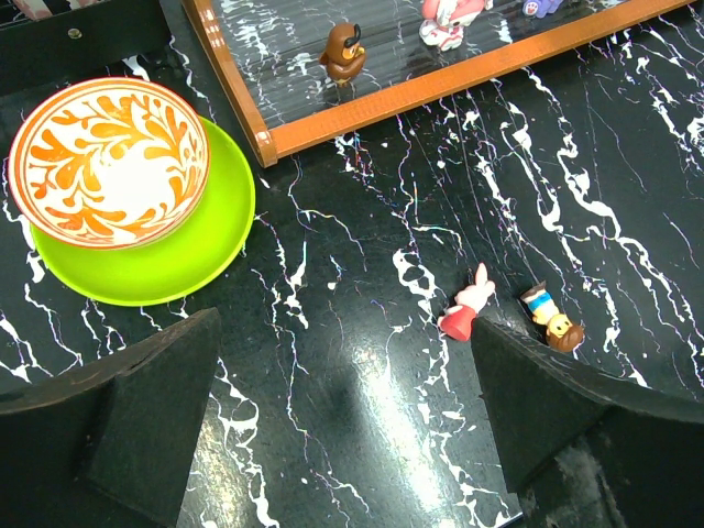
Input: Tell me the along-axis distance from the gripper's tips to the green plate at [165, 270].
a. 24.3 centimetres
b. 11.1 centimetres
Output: b
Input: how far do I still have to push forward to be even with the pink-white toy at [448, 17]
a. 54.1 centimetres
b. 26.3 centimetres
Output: b
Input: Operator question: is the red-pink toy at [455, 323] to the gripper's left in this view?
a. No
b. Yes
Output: a
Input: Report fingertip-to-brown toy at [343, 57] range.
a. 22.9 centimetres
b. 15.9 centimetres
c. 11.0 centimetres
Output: a
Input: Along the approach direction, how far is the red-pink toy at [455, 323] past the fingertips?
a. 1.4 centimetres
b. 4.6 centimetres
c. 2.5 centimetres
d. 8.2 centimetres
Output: d
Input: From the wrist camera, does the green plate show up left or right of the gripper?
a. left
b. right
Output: a
